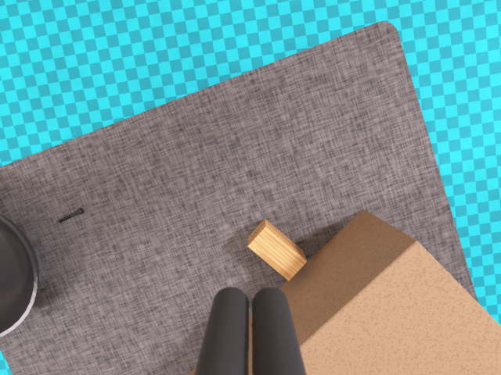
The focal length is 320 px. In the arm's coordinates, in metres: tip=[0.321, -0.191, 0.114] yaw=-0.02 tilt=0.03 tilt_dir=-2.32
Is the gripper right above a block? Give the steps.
Block: pixel (276, 249)
Going straight down, the gripper lands at: (254, 211)
Gap right in the image ~ 0.019 m
Gap up in the image ~ -0.026 m
Image right, in the arm's axes = (cos(yaw), sin(yaw)) = (cos(-0.02), sin(-0.02)) = (1.000, -0.020)
Image up, in the arm's axes = (-sin(yaw), cos(yaw)) = (0.020, 1.000)
Move = gap right * image right + gap up * image up = 0.019 * (1.000, -0.020) + (-0.026) * (0.020, 1.000) = (0.018, -0.026) m
Target = tip + move = (0.321, -0.191) + (0.018, -0.026) = (0.339, -0.217) m
Distance to move = sqrt(0.018**2 + (-0.026)**2) = 0.032 m
Lined up (within 0.02 m)? 0.032 >= 0.02, so no
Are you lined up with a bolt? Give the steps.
Bolt: pixel (78, 212)
Going straight down, the gripper lands at: (254, 211)
Gap right in the image ~ -0.153 m
Gap up in the image ~ -0.002 m
Image right, in the arm's axes = (cos(yaw), sin(yaw)) = (cos(-0.02), sin(-0.02)) = (1.000, -0.020)
Image up, in the arm's axes = (-sin(yaw), cos(yaw)) = (0.020, 1.000)
Move = gap right * image right + gap up * image up = -0.153 * (1.000, -0.020) + (-0.002) * (0.020, 1.000) = (-0.153, 0.001) m
Target = tip + move = (0.321, -0.191) + (-0.153, 0.001) = (0.168, -0.190) m
Distance to move = sqrt((-0.153)**2 + 0.001**2) = 0.153 m
Lined up (within 0.02 m)? 0.153 >= 0.02, so no
